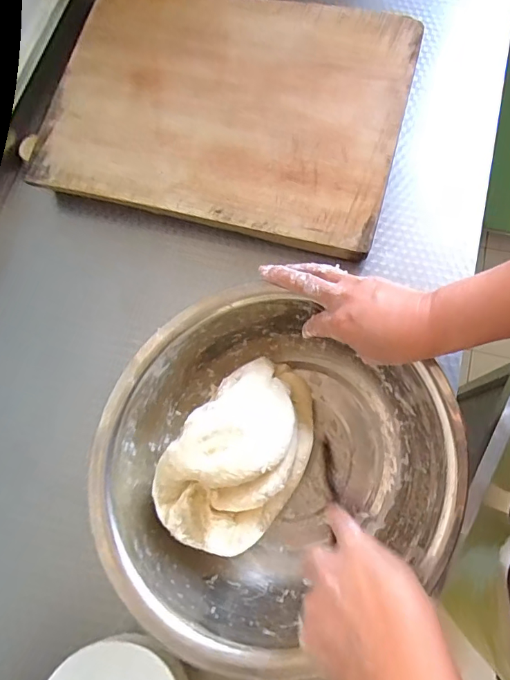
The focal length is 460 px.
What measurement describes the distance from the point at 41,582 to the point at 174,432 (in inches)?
9.75

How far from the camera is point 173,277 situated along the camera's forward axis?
1.746 ft

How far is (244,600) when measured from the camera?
0.416 metres

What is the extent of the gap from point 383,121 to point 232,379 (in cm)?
31.7

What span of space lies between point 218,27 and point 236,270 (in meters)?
0.290

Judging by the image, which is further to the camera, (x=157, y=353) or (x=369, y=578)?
(x=157, y=353)

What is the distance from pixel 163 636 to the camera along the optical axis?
1.208 ft

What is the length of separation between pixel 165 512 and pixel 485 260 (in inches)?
44.73

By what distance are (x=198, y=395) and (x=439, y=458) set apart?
236 millimetres

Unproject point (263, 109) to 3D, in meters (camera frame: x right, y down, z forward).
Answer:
(0.014, -0.260, 0.509)

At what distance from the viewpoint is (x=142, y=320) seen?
0.525 metres

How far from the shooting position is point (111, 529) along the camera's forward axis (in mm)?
398

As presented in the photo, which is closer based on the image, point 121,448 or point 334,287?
point 334,287

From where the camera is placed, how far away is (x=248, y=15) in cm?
53.0

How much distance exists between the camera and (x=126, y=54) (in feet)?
1.789

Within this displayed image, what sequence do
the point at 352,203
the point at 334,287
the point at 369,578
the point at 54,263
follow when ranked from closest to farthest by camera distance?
the point at 369,578, the point at 334,287, the point at 352,203, the point at 54,263

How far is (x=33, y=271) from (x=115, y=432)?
0.250m

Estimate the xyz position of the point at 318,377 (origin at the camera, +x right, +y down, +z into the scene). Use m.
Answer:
(0.070, 0.037, 0.473)

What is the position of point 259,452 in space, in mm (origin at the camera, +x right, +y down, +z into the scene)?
(9, 86, 377)

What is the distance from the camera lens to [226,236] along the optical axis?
0.527 m

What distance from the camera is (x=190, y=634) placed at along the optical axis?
1.219 ft

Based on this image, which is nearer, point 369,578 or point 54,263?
point 369,578

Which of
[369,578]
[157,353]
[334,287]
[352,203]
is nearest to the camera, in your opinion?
[369,578]
